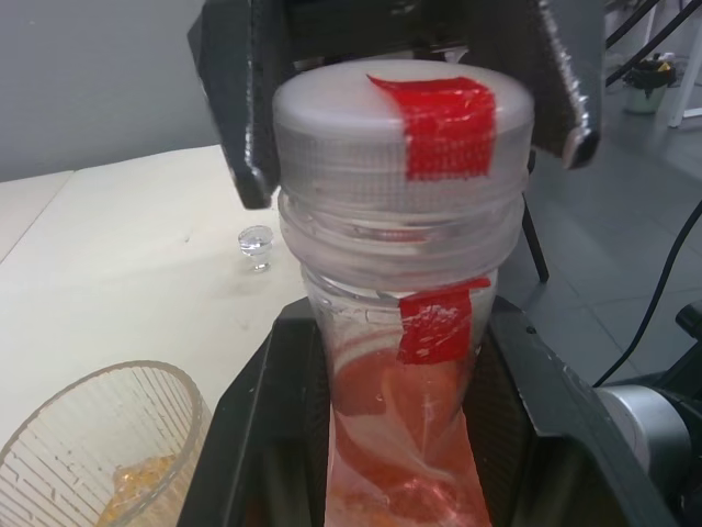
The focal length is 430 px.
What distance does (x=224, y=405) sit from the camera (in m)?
0.06

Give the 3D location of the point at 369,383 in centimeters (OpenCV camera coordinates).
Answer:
(0.3, 1.9, 6.9)

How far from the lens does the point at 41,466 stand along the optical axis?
0.503ft

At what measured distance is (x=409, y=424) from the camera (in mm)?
72

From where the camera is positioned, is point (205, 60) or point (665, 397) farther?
point (665, 397)

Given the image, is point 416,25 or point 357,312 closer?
point 357,312

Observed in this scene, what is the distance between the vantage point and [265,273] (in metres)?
0.36

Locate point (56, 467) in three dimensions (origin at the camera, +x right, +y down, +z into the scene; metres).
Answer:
(-0.108, 0.075, 0.157)

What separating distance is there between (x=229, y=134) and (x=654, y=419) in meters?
0.35

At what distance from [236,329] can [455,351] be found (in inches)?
10.39

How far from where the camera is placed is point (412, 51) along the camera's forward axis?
10.4cm

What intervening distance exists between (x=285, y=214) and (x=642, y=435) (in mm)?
332

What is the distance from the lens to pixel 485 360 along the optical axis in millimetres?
68

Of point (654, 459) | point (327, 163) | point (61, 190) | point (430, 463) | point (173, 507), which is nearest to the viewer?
point (327, 163)

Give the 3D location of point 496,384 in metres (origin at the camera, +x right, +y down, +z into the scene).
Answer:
(0.021, 0.018, 0.064)

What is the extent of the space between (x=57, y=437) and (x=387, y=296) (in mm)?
165

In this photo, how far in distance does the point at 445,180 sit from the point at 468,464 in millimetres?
58

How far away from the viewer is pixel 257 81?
0.06 m

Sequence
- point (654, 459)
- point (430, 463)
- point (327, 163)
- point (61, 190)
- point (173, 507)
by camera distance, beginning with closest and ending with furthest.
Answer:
point (327, 163), point (430, 463), point (173, 507), point (654, 459), point (61, 190)

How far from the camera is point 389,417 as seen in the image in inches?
2.85

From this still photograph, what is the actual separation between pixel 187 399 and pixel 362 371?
0.427ft

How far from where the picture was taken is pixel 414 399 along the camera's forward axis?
69mm

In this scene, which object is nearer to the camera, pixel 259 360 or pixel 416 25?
pixel 259 360
